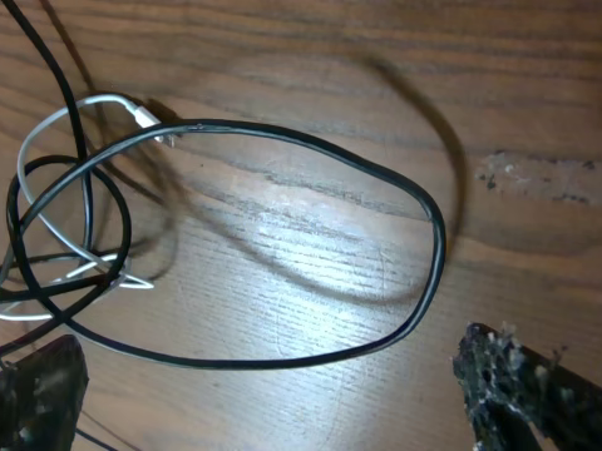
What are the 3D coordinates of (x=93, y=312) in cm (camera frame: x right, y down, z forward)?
(-14.6, 6.1, 27.2)

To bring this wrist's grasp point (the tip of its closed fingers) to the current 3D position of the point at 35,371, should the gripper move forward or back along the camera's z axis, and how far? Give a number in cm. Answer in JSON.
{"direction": "back", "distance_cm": 1.8}

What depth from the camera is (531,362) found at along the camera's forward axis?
7.9 cm

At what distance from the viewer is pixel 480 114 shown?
152 mm

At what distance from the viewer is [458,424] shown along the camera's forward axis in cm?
21.4

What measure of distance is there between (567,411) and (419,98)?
0.115 meters

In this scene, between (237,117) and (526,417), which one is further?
(237,117)

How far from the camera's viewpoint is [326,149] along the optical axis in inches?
6.68

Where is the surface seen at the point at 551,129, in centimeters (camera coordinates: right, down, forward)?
(8.5, -3.3, 14.8)

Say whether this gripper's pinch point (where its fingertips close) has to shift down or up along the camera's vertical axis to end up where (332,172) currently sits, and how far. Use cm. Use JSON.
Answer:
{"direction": "up", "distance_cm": 5.7}

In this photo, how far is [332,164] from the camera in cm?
17.6

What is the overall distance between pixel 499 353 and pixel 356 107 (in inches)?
4.19

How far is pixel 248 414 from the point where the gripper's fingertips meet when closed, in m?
0.194

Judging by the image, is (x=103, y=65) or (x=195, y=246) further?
(x=195, y=246)

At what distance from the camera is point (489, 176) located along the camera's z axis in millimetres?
160

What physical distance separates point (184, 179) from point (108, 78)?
0.062 meters

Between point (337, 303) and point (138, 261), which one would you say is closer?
point (337, 303)

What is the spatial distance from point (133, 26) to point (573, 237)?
200 mm

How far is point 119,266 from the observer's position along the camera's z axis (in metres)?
0.227

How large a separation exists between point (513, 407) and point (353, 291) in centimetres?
11.5

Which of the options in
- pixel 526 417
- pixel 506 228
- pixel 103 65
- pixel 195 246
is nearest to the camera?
pixel 526 417

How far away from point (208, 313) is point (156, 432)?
0.486ft

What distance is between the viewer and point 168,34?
0.172 m

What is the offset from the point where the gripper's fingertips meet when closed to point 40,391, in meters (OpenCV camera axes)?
(-0.043, 0.000, -0.016)

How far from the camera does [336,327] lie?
0.212m

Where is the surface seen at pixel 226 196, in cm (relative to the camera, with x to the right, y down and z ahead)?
(-3.7, -1.5, 19.8)

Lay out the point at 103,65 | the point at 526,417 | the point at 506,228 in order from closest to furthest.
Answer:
1. the point at 526,417
2. the point at 506,228
3. the point at 103,65
